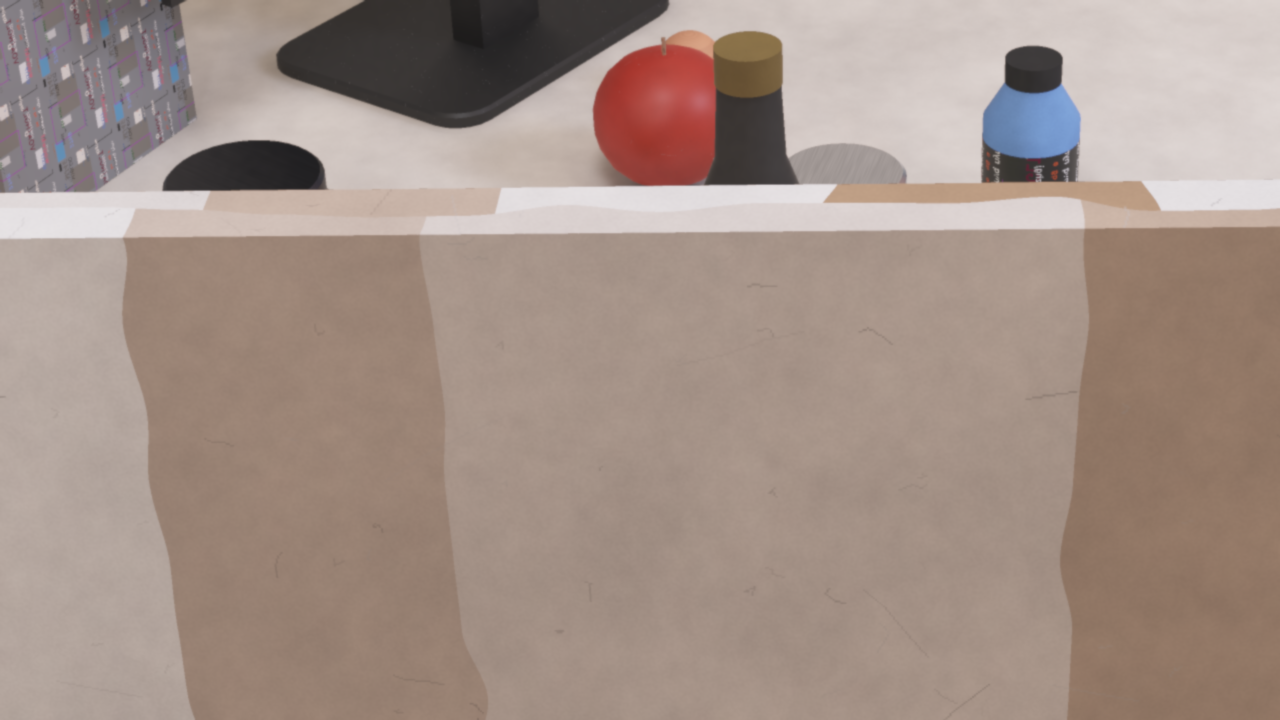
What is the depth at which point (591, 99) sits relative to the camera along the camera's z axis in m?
1.607

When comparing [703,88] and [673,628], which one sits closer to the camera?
[673,628]

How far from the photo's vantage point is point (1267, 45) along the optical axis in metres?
1.626

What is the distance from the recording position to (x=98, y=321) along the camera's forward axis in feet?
1.887

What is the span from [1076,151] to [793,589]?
830 millimetres

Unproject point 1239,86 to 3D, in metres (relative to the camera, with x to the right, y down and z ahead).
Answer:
(0.359, -0.164, 1.582)

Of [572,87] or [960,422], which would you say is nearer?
[960,422]

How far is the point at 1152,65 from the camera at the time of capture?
1610mm

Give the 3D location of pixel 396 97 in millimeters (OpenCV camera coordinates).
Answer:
(-147, -159, 1599)

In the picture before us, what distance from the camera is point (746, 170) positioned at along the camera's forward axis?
1.149 meters

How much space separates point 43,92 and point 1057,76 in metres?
0.559

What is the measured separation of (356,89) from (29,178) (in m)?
0.225

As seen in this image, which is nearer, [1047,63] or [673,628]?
[673,628]

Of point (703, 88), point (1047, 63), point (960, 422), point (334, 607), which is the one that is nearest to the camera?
point (960, 422)

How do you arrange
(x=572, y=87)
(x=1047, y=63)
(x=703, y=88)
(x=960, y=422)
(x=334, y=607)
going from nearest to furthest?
(x=960, y=422)
(x=334, y=607)
(x=1047, y=63)
(x=703, y=88)
(x=572, y=87)

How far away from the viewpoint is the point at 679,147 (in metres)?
1.463

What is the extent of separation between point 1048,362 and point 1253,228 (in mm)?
52

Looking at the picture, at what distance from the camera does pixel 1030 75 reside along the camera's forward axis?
1367 mm

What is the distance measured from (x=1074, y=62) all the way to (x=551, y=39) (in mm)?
325

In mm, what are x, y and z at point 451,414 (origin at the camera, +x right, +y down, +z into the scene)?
(-42, 12, 583)

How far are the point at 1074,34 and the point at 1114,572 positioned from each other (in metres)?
1.098

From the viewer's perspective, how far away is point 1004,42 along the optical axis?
5.401ft

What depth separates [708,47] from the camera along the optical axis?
158.2 cm
